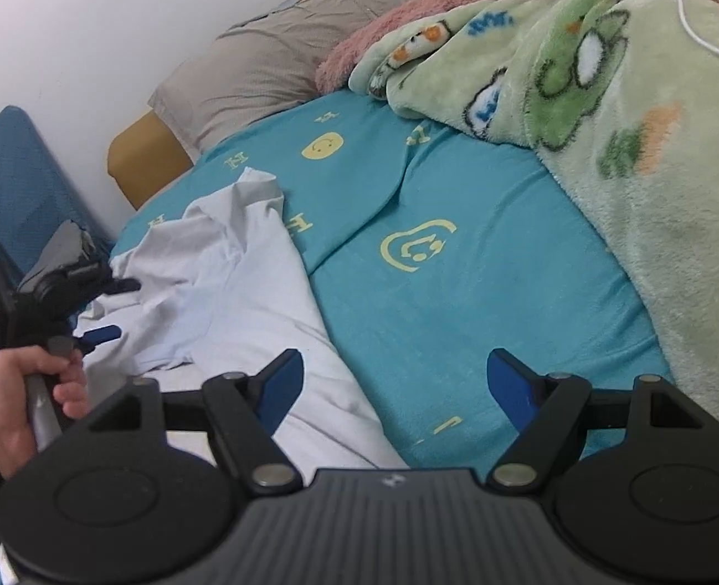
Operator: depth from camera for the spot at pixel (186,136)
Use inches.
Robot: 35.2 in
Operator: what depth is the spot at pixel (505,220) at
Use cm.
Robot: 33.0 cm
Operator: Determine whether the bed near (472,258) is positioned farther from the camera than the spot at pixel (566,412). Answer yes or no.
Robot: yes
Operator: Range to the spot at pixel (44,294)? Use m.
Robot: 0.290 m
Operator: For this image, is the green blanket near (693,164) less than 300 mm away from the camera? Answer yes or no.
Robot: yes
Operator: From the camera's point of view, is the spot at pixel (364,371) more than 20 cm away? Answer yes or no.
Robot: yes
